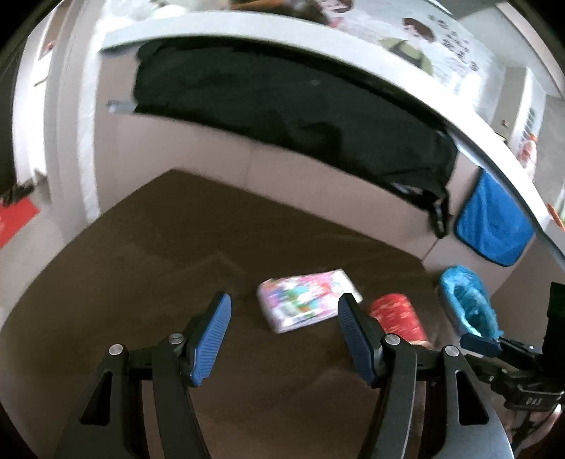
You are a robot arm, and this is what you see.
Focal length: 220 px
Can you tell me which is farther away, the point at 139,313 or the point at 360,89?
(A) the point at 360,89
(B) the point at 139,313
A
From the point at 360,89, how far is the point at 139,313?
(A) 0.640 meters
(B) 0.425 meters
B
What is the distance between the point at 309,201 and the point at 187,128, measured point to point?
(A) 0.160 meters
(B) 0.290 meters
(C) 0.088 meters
B
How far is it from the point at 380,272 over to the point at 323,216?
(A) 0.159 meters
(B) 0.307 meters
A
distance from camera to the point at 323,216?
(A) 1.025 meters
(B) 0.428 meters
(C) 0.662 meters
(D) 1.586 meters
B
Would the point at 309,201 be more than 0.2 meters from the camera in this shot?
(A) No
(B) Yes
B
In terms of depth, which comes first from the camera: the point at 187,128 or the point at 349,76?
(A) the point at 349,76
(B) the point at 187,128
A
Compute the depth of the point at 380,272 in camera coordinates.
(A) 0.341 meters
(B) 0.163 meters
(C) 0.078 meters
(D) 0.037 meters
A
